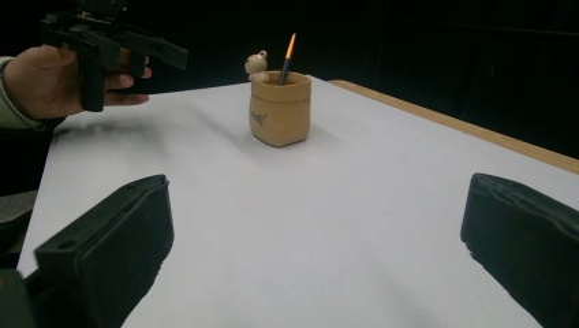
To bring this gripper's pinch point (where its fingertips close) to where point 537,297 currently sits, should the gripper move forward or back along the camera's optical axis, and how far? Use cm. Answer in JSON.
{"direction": "back", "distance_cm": 4.9}

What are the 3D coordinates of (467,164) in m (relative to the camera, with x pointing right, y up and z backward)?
(0.205, 0.000, -0.338)

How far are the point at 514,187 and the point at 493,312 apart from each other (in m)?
0.154

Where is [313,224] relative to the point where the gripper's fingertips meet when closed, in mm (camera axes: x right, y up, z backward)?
(12, -41, -132)

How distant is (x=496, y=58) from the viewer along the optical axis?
119.7 centimetres

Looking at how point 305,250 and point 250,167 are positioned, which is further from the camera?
point 250,167

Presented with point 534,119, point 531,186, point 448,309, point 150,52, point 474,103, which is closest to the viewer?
point 448,309

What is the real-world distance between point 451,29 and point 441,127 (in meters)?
0.989

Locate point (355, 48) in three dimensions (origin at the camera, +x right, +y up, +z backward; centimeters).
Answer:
(31.8, 54.9, -139.3)

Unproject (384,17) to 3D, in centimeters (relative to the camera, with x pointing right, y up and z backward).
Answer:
(46.1, 70.9, -141.4)

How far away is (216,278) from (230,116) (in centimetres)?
30.7

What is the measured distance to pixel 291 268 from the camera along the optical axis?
0.671 ft

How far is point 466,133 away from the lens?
416 millimetres

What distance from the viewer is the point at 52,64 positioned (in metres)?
0.317

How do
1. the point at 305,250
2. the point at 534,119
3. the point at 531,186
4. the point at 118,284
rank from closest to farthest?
the point at 118,284
the point at 305,250
the point at 531,186
the point at 534,119

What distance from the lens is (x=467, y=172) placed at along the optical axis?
0.321 m

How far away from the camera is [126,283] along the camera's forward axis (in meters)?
0.065

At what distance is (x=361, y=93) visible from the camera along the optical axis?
643mm

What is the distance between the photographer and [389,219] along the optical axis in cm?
25.1

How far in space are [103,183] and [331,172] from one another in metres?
0.231

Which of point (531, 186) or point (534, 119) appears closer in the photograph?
point (531, 186)

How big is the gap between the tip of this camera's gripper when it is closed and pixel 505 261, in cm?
6.2

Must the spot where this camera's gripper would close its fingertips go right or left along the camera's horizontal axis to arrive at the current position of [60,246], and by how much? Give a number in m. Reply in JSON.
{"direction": "left", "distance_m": 0.051}

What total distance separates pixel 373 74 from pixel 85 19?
1437 millimetres

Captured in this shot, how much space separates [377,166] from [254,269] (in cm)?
19.3

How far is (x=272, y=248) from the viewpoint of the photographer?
0.221 m

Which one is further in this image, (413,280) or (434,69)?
(434,69)
